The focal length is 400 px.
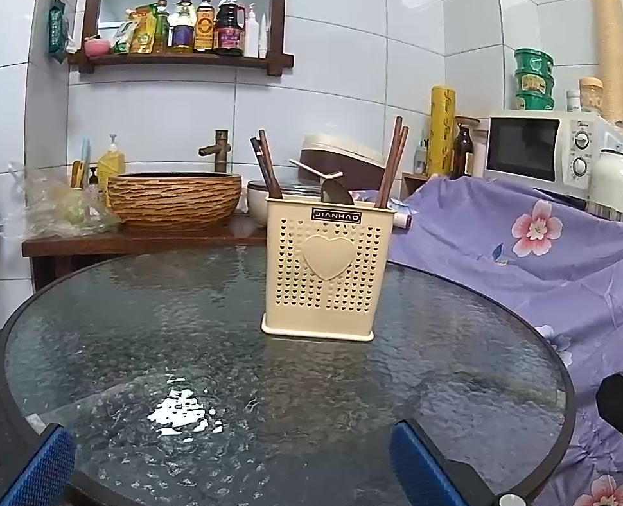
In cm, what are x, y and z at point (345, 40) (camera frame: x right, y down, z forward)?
(16.6, -82.8, 138.2)

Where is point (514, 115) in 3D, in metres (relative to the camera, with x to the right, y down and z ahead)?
(0.668, -0.455, 1.103)

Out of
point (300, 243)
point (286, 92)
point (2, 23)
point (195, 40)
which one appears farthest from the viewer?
point (286, 92)

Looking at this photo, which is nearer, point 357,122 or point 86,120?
point 86,120

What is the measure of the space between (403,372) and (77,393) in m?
0.32

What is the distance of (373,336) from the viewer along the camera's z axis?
47.8 cm

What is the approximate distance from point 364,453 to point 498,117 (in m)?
1.24

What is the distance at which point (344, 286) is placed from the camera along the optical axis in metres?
0.44

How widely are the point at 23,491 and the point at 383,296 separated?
600 millimetres

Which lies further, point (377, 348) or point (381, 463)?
point (377, 348)

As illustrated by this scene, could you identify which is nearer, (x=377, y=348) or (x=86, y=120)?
(x=377, y=348)

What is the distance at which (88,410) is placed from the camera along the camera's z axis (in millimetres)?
263

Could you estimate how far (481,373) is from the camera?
0.41 metres

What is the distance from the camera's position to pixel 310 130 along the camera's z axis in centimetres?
142.6

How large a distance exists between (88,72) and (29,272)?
73.9 centimetres

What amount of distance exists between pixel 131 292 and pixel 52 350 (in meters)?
0.20

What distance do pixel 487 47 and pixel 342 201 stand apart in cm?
129.2

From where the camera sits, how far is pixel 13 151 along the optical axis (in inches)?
30.31

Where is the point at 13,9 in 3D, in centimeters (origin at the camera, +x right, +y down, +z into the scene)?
(-71.4, -69.5, 66.9)

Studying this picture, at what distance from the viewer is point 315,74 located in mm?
1379

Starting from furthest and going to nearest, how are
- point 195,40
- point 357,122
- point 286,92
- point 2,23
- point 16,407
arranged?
point 357,122 → point 286,92 → point 195,40 → point 2,23 → point 16,407

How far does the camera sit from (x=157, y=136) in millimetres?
1252

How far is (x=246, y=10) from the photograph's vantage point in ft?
3.83
